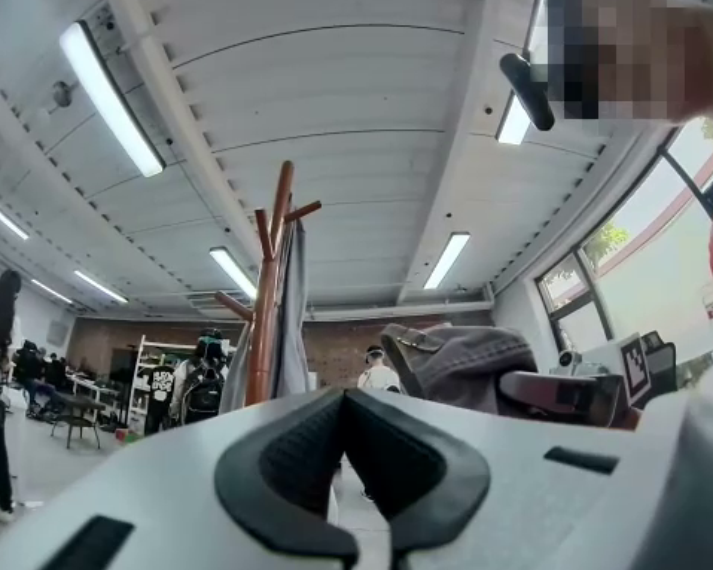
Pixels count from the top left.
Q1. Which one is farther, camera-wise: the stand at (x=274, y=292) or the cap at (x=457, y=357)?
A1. The stand.

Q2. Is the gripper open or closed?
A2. Slightly open, with its tips together

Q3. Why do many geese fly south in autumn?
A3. They migrate to warmer places where food is easier to find in winter.

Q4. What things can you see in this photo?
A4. I can see a wooden coat rack with grey fabric on it, a grey cap, black gripper fingers, ceiling lights, windows, shelving and some people in the background.

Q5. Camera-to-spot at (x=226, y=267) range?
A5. About 2.32 meters.

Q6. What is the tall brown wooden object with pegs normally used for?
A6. Hanging coats and clothes

